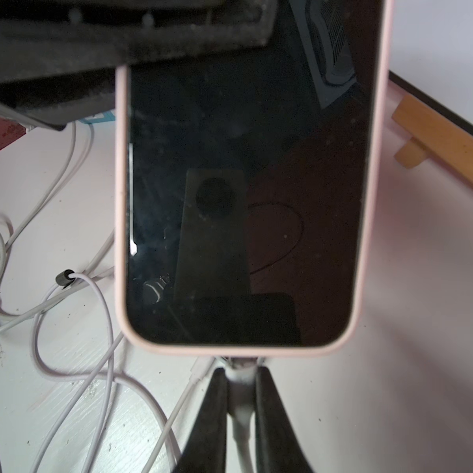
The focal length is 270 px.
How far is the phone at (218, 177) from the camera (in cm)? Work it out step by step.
Actual size ≈ 7.6 cm
Endpoints: (116, 177), (376, 178)
Size in the image = sqrt((376 - 116)^2 + (178 - 177)^2) = 260 px
Distance from the camera = focal length * actual size / size in the image = 270 * 7.6 / 260 = 7.9 cm
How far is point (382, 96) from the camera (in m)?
0.08
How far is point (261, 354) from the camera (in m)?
0.08
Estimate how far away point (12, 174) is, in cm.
38.4
